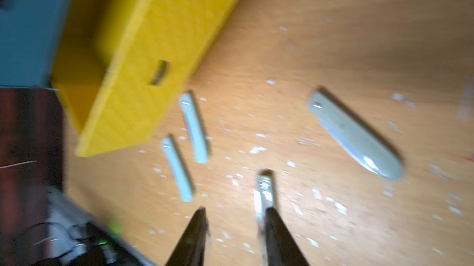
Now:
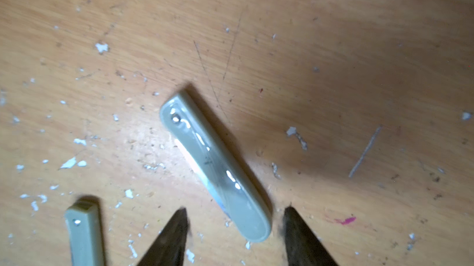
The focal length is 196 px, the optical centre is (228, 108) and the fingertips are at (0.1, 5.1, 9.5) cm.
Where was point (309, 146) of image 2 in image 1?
[416, 104]
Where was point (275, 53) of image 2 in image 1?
[370, 54]
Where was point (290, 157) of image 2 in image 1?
[404, 115]
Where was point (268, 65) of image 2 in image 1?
[366, 62]
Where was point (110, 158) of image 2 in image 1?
[277, 141]
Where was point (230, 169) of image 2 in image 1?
[359, 128]
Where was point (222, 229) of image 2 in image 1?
[363, 181]
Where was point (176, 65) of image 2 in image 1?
[311, 78]
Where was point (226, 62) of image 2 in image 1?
[339, 68]
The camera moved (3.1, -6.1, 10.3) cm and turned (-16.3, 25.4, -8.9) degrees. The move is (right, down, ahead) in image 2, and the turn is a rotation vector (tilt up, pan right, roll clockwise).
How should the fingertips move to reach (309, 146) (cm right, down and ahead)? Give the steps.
In image 1: (416, 104)
Lens distortion: small
Corrected for the turn = (416, 104) rotated by (16.3, -25.4, 8.9) degrees = (298, 71)
Parallax in y = 71 - 146 = -75 px
Pixels from centre = 71 - 108 = -37 px
Depth = (focal length · move down - pixels from centre · move ahead) / parallax = (196 · (-6.1) - (-37) · 10.3) / (-75) = (-1195.6 - (-381.1)) / (-75) = -814.5 / (-75) = 10.9 cm
Right of the camera = (x - centre x) · depth / focal length = (309 - 228) · 10.9 / 196 = 4.5 cm
Down from the camera = (y - centre y) · depth / focal length = (146 - 108) · 10.9 / 196 = 2.1 cm
Offset = (right, down, depth) - fingertips = (4.5, 2.1, 10.9) - (0.1, 5.1, 9.5) = (4.4, -3.0, 1.4) cm
Would the fingertips close on that exact spot? no
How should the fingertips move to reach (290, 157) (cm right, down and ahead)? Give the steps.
In image 1: (404, 115)
Lens distortion: small
Corrected for the turn = (404, 115) rotated by (16.3, -25.4, 8.9) degrees = (289, 78)
Parallax in y = 78 - 157 = -79 px
Pixels from centre = 78 - 108 = -30 px
Depth = (focal length · move down - pixels from centre · move ahead) / parallax = (196 · (-6.1) - (-30) · 10.3) / (-79) = (-1195.6 - (-309)) / (-79) = -886.6 / (-79) = 11.2 cm
Right of the camera ≈ 3.6 cm
Down from the camera ≈ 2.6 cm
Offset = (right, down, depth) - fingertips = (3.6, 2.6, 11.2) - (0.1, 5.1, 9.5) = (3.5, -2.5, 1.7) cm
Would the fingertips close on that exact spot? no
